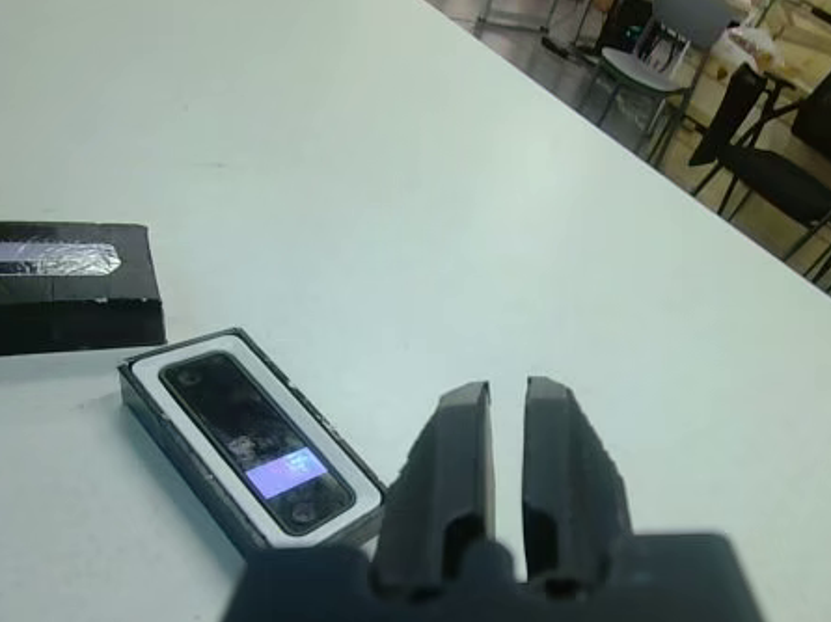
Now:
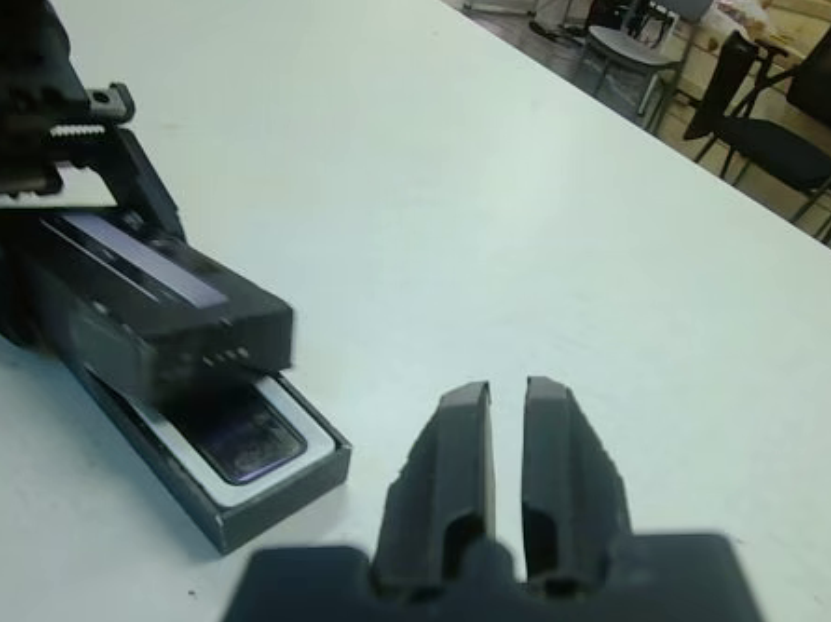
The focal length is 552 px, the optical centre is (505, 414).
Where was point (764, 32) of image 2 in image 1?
[773, 64]
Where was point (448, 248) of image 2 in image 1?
[474, 292]
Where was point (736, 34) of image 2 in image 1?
[746, 65]
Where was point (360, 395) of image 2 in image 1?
[396, 441]
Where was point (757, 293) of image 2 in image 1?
[762, 341]
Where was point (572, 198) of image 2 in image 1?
[590, 240]
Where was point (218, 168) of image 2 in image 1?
[260, 205]
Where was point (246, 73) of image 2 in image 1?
[283, 105]
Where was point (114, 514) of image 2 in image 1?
[176, 557]
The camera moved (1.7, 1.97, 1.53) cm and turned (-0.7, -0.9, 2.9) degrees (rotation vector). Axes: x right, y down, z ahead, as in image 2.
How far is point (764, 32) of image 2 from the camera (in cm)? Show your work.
In image 1: (773, 64)
Lens distortion: small
With the camera's turn undone = (773, 64) rotated by (0.7, 0.9, -2.9) degrees = (767, 38)
Disparity in y = 38 - 32 = 6 px, too small to triangulate
Depth by eye ≈ 219.2 cm
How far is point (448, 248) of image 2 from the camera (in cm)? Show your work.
In image 1: (474, 292)
Lens distortion: small
With the camera's turn undone = (474, 292) rotated by (0.7, 0.9, -2.9) degrees = (476, 287)
Disparity in y = 287 - 248 = 39 px
Pixels from centre = 287 - 414 = -127 px
Depth = (focal length × move down - pixels from centre × move ahead) / disparity = (552 × 1.97 - (-127) × 1.53) / 39 = (1087.44 - (-194.31)) / 39 = 1281.75 / 39 = 32.9 cm
